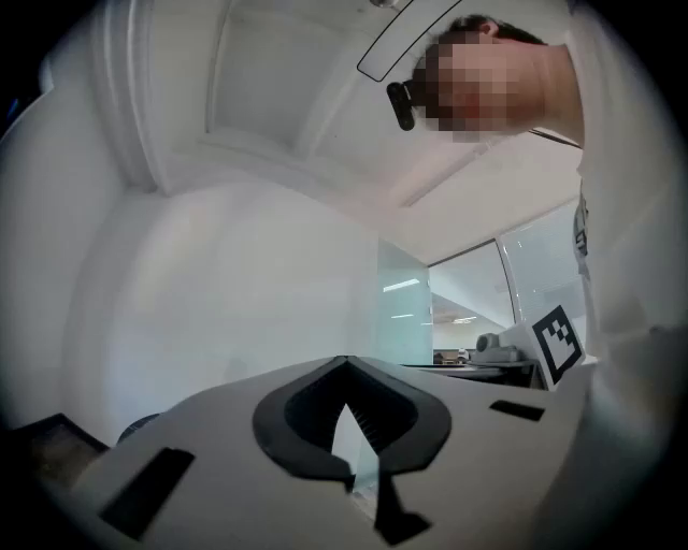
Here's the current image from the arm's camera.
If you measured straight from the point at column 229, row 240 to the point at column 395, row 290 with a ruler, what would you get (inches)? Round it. 63
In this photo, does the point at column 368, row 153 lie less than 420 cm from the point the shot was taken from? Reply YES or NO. YES
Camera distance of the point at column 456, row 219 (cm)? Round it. 199
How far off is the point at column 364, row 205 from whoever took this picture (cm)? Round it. 229
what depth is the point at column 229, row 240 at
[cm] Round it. 109
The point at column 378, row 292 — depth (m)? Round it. 1.56
